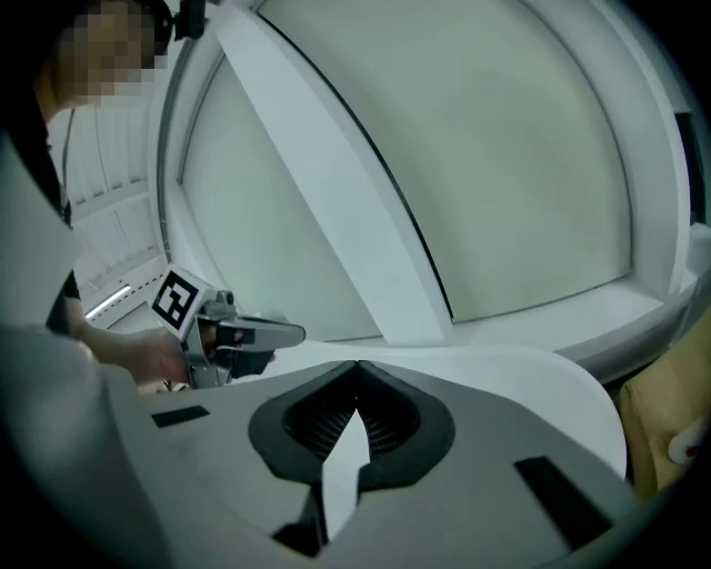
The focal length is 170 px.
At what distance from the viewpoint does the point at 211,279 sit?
4.690 ft

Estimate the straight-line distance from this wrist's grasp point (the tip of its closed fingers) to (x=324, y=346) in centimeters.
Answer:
75.8

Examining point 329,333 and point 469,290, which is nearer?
point 469,290

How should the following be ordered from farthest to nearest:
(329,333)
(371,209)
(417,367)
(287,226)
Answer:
(329,333) > (287,226) > (417,367) > (371,209)

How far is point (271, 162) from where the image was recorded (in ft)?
2.161

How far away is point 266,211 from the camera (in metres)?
0.812

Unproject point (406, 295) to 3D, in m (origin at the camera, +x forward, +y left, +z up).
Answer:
(0.472, -0.142, -0.040)

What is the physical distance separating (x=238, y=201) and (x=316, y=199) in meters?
0.817

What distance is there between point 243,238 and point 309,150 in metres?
0.906

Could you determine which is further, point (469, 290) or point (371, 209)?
point (469, 290)

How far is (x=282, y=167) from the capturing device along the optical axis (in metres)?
0.648

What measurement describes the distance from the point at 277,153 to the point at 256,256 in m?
0.669

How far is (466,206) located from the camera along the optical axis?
0.432 meters

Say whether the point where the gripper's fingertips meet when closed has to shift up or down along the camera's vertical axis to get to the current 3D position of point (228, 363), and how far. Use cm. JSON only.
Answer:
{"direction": "down", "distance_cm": 5.6}

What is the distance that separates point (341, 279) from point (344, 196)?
43.7 centimetres

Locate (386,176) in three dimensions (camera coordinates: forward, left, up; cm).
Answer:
(47.2, -9.1, 32.9)

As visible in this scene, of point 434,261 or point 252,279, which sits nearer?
point 434,261

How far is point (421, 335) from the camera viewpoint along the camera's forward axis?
0.511 meters

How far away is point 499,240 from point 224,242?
1748 mm

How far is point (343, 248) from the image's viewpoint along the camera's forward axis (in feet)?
1.621

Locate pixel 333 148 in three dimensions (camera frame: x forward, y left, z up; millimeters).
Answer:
(364, 59, 341)

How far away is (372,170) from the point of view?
0.398 meters

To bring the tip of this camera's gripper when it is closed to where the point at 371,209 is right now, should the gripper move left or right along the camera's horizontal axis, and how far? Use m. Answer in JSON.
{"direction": "right", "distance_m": 0.044}

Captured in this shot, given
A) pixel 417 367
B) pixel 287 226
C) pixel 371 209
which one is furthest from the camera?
pixel 287 226

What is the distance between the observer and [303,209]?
27.74 inches

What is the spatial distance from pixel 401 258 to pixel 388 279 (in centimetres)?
7.7

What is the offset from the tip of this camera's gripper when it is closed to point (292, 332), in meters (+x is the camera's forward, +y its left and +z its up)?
(0.097, 0.075, -0.014)
